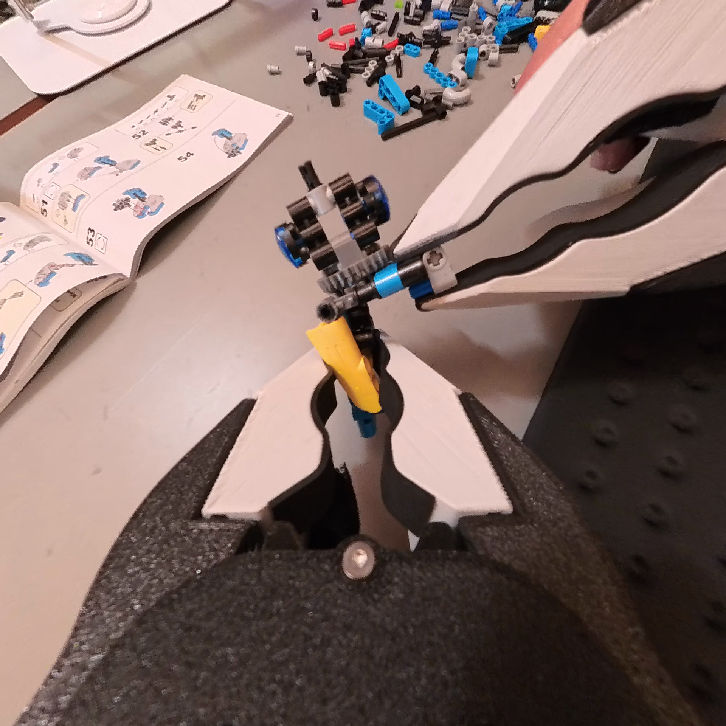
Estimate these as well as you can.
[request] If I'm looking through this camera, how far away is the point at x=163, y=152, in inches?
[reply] 9.4in.
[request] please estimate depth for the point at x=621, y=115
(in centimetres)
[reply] 7.3cm.
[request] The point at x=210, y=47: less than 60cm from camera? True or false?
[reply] True.
